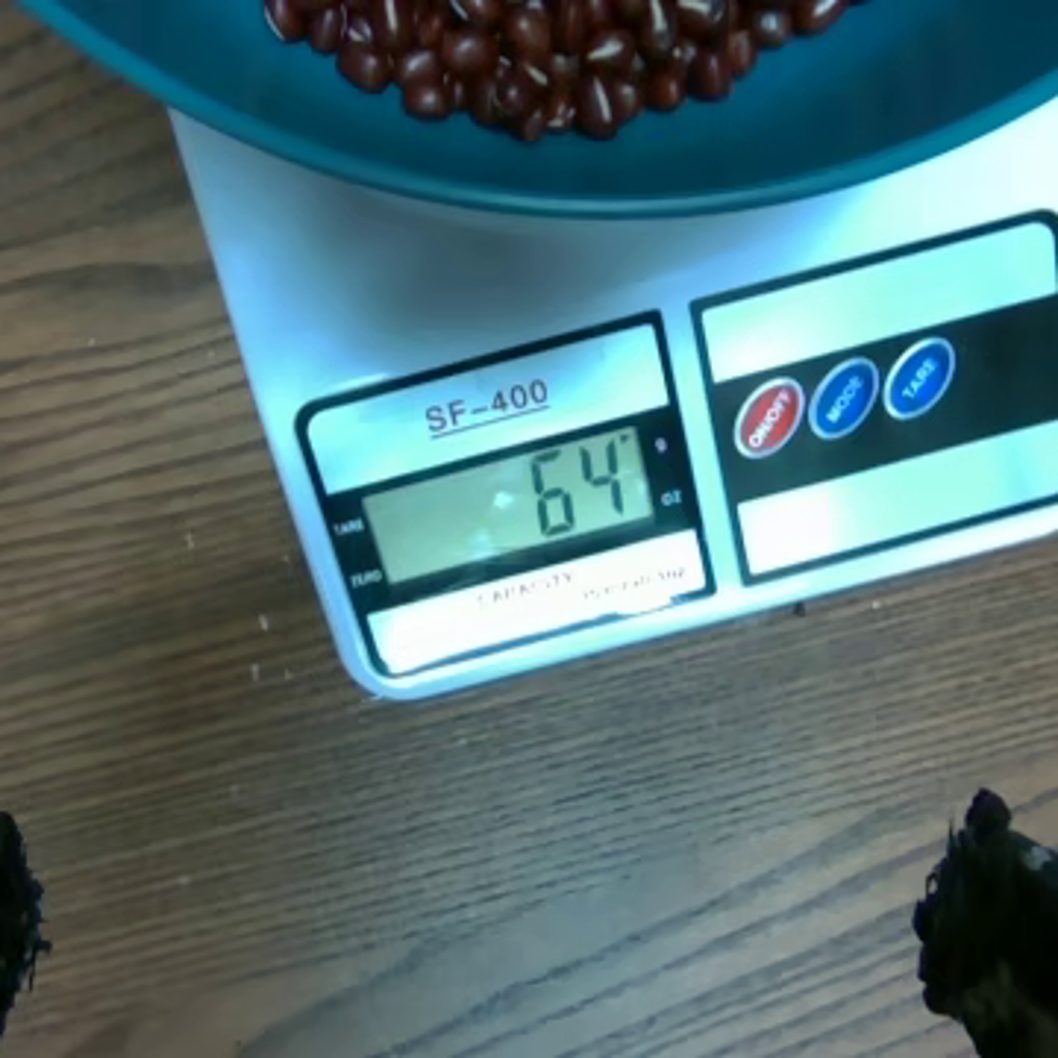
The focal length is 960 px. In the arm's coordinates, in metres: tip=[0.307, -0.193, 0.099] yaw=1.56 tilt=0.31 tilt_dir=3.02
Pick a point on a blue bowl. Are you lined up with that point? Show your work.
Blue bowl: at (921, 54)
Spot straight below the gripper: (482, 635)
Offset right in the picture ≈ 0.052 m
Offset up in the picture ≈ 0.089 m
Picture right, in the arm's axes = (cos(yaw), sin(yaw)) = (cos(1.56), sin(1.56)) = (0.011, 1.000)
Picture up, in the arm's axes = (-sin(yaw), cos(yaw)) = (-1.000, 0.011)
Move = offset right × picture right + offset up × picture up = 0.052 × (0.011, 1.000) + 0.089 × (-1.000, 0.011) = (-0.088, 0.053) m
Target = tip + move = (0.307, -0.193) + (-0.088, 0.053) = (0.219, -0.140) m
Distance to move = √((-0.088)² + 0.053²) = 0.103 m
Lined up (within 0.02 m)? 0.103 ≥ 0.02, so no
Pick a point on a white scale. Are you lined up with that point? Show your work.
White scale: at (633, 427)
Spot straight below the gripper: (482, 635)
Offset right in the picture ≈ 0.028 m
Offset up in the picture ≈ 0.041 m
Picture right, in the arm's axes = (cos(yaw), sin(yaw)) = (cos(1.56), sin(1.56)) = (0.011, 1.000)
Picture up, in the arm's axes = (-sin(yaw), cos(yaw)) = (-1.000, 0.011)
Move = offset right × picture right + offset up × picture up = 0.028 × (0.011, 1.000) + 0.041 × (-1.000, 0.011) = (-0.041, 0.028) m
Target = tip + move = (0.307, -0.193) + (-0.041, 0.028) = (0.266, -0.165) m
Distance to move = √((-0.041)² + 0.028²) = 0.050 m
Lined up (within 0.02 m)? 0.050 ≥ 0.02, so no
